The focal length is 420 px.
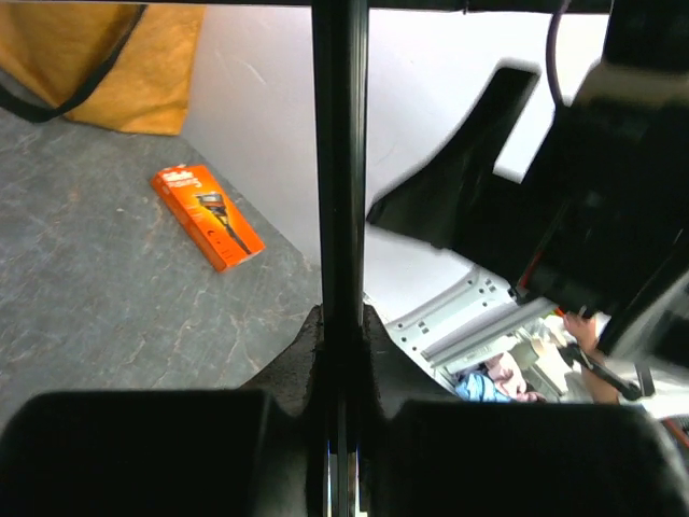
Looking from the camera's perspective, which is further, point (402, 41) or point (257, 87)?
point (257, 87)

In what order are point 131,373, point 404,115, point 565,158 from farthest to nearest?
point 404,115 > point 131,373 > point 565,158

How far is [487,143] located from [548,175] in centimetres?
3.8

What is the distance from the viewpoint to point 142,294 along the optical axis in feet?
1.71

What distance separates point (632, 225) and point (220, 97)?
71.8 cm

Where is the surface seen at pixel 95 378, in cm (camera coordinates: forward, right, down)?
(42.9, -26.3, 12.2)

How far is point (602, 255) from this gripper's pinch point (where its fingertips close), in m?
0.13

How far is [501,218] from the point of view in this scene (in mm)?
216

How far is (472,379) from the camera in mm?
925

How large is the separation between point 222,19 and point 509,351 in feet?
2.96

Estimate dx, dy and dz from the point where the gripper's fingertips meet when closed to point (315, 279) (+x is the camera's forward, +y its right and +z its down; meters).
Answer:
(0.655, -0.065, 0.018)

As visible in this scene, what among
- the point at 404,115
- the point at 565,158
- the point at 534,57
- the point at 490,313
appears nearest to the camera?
the point at 565,158

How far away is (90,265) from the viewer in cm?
49.3

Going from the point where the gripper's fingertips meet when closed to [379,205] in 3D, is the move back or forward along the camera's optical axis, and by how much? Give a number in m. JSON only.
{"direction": "forward", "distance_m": 0.022}

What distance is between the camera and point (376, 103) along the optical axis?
697 mm

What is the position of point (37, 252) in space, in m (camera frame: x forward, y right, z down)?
(0.456, -0.343, -0.008)

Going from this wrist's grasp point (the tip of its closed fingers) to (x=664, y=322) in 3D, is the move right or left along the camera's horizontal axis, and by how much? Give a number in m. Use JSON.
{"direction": "right", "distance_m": 0.122}

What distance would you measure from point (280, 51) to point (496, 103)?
1.909 ft

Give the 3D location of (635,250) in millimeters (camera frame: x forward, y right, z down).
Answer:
(184, 126, -4)

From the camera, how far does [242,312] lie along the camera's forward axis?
2.047 feet

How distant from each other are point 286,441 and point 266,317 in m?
0.63

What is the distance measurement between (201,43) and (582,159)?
2.283 ft

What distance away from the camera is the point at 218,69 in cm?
72.1

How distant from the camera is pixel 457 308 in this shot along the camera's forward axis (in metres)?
0.53

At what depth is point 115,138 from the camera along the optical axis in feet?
2.07

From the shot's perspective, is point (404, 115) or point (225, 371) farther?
point (404, 115)
